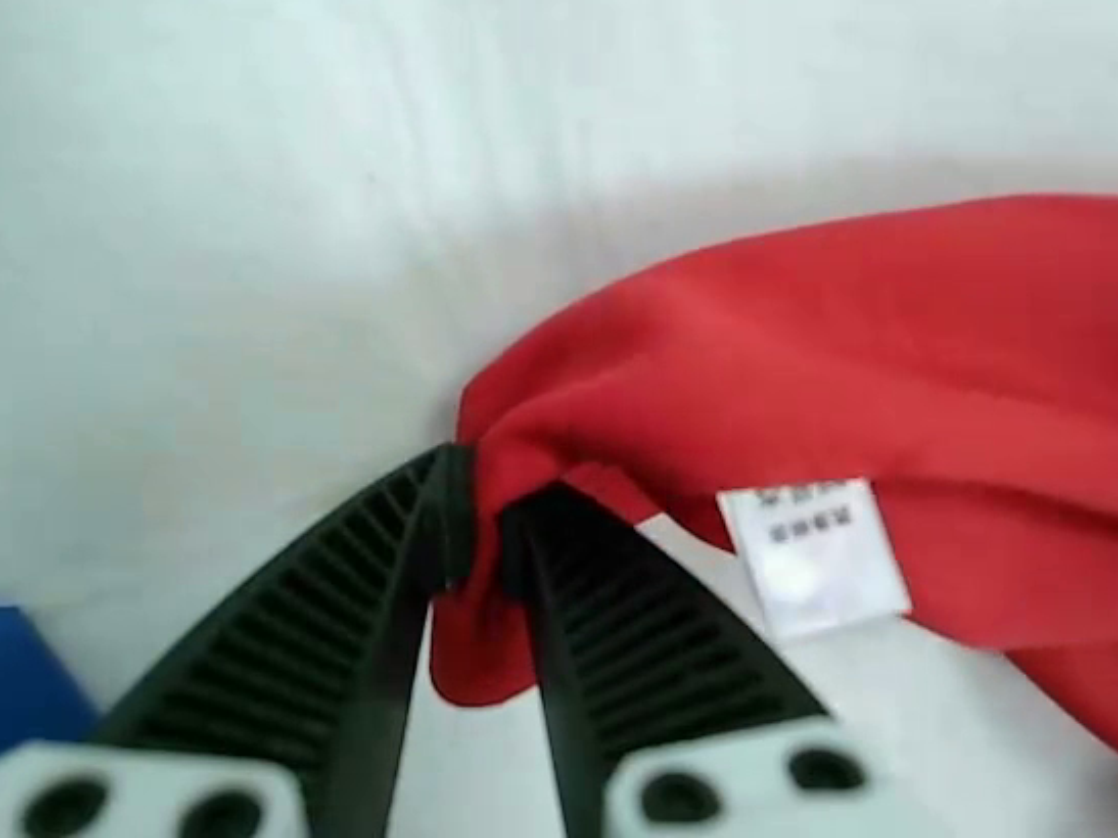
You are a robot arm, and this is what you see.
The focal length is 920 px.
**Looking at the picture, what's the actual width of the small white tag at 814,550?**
2.0 centimeters

